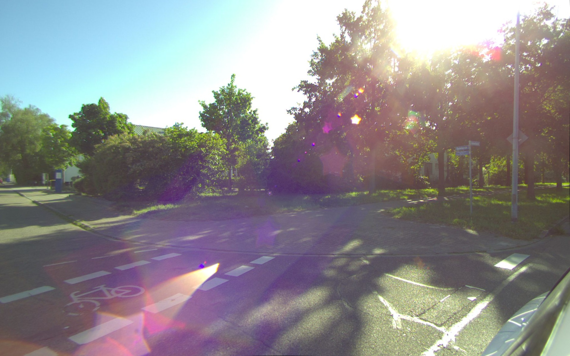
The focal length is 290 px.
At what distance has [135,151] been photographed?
14571mm

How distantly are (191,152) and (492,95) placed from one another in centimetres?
1734

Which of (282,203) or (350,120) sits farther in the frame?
(350,120)

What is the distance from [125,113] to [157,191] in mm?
10496

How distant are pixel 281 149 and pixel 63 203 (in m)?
13.7

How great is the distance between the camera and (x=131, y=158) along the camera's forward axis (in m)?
13.2

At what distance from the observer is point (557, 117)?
57.6 ft

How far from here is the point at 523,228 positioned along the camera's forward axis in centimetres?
815

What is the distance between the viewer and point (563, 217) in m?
10.5

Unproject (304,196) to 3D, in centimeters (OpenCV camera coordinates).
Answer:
(141, 124, 1752)

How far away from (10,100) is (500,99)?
223ft

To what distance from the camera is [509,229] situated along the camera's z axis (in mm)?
8121

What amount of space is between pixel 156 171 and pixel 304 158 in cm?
1009

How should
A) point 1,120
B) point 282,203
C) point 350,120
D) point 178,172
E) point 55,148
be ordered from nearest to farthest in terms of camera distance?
point 282,203
point 178,172
point 350,120
point 55,148
point 1,120

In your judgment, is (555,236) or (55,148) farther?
(55,148)

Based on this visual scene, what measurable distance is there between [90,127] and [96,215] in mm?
11150

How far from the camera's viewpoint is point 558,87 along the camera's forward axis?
16638 mm

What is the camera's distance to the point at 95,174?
15.1 m

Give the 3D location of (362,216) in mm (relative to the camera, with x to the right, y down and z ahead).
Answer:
(2940, 1441, 10657)

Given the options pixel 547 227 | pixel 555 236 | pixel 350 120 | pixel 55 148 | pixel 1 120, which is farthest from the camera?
pixel 1 120

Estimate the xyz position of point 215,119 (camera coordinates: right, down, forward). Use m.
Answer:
(-5.55, -4.48, 24.71)

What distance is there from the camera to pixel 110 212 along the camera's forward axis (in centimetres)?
1164

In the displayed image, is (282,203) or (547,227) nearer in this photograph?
(547,227)
